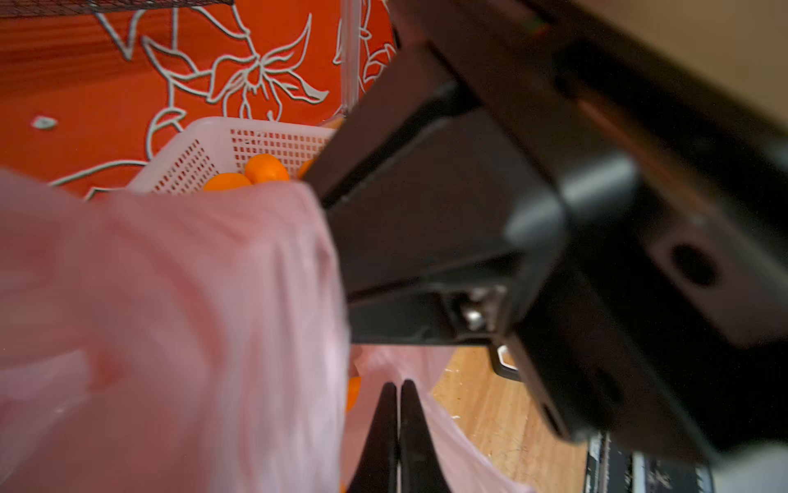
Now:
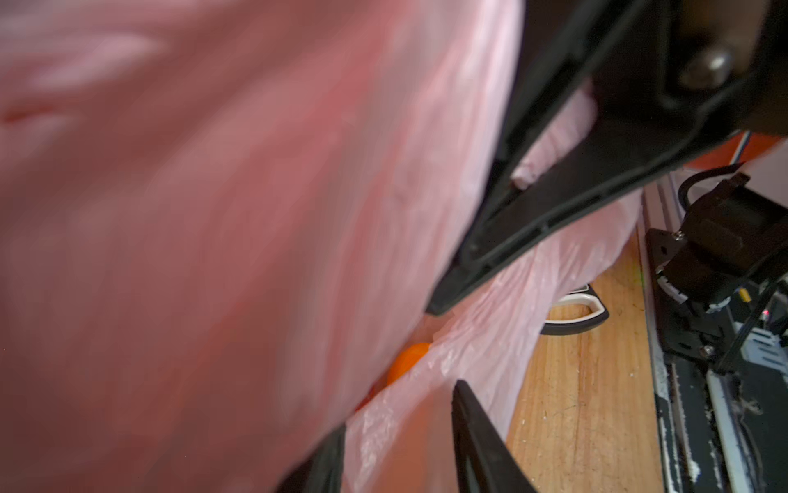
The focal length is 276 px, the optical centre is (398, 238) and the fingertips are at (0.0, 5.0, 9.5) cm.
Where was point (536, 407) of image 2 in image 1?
[483, 444]
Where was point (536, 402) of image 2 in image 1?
[484, 440]
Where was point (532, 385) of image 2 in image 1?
[484, 423]
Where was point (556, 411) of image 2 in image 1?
[500, 451]
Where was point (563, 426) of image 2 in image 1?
[504, 467]
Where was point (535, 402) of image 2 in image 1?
[484, 440]
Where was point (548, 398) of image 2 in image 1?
[496, 438]
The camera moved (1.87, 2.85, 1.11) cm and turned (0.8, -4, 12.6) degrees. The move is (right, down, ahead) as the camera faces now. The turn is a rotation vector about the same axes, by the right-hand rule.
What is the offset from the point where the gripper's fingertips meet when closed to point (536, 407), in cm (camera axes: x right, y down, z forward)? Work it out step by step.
Match in image 1: (483, 444)
Lens distortion: small, but non-square pixels can throw off triangulation
Depth by eye ≈ 28.3 cm
Right of the camera ≈ 14.1 cm
Down from the camera ≈ 16.2 cm
Offset = (right, down, depth) - fingertips = (14.1, 16.2, 28.3) - (0.0, 5.0, 9.5) = (14.1, 11.2, 18.8) cm
Between the fingers? no
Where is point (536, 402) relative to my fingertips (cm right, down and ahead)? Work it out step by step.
Match in image 1: (484, 440)
Lens distortion: small, but non-square pixels can throw off triangulation
Depth by eye ≈ 28.5 cm
Right of the camera ≈ 14.2 cm
Down from the camera ≈ 15.9 cm
Offset = (right, down, depth) - fingertips = (14.2, 15.9, 28.5) - (0.0, 5.0, 9.5) = (14.2, 10.9, 19.0) cm
Between the fingers? no
